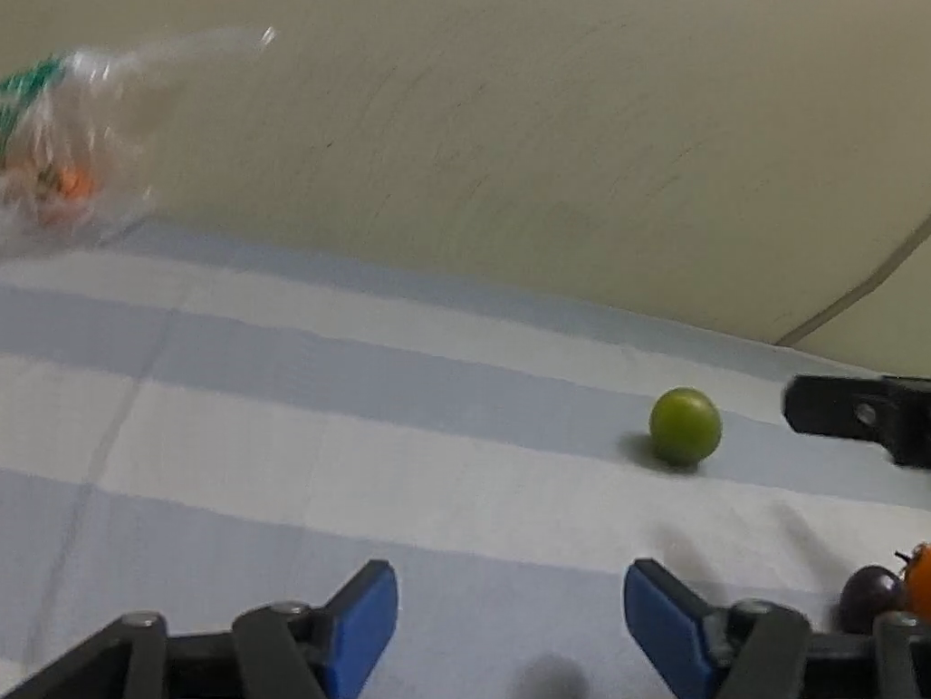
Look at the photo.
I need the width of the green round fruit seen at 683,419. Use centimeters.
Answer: 2.8 cm
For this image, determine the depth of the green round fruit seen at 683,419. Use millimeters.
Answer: 253 mm
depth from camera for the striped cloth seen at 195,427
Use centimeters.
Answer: 20.2 cm
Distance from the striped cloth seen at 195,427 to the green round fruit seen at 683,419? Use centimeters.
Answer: 17.6 cm
